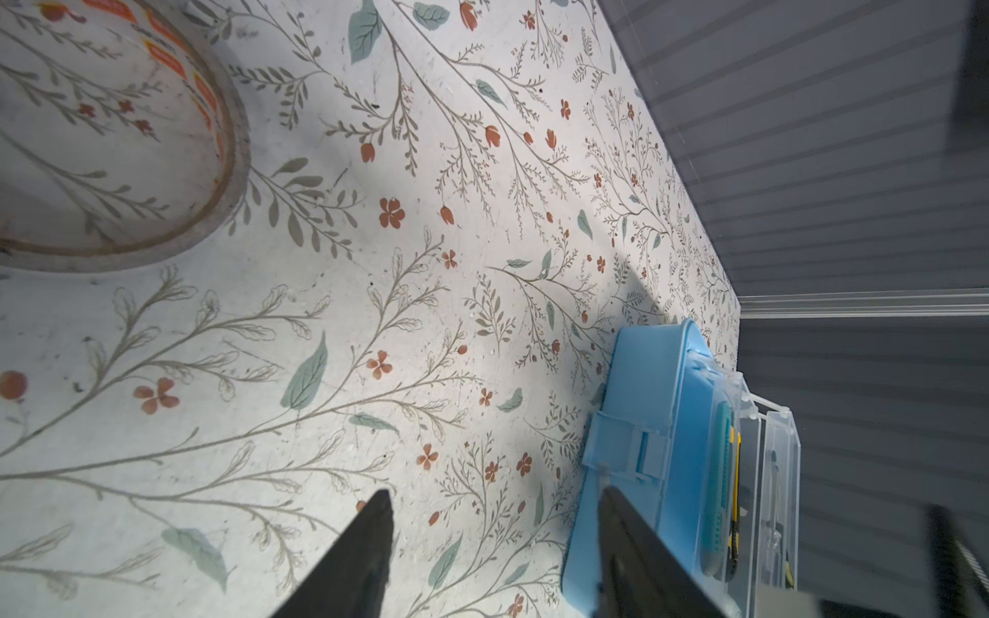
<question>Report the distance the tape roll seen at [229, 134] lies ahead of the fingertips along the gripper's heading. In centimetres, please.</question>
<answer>7.9 centimetres ahead.</answer>
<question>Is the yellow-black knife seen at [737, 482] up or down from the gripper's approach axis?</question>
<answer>Shift down.</answer>
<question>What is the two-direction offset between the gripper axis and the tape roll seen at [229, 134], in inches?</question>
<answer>Go 3.7 inches left and 3.3 inches up.</answer>
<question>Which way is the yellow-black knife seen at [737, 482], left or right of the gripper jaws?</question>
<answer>For the yellow-black knife seen at [737, 482], it's right.</answer>
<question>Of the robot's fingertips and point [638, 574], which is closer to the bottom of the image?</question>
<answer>Point [638, 574] is nearer the bottom of the image than the robot's fingertips.</answer>
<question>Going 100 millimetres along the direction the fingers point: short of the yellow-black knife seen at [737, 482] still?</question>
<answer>yes</answer>
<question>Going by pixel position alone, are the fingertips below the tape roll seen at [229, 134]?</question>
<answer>Yes.</answer>
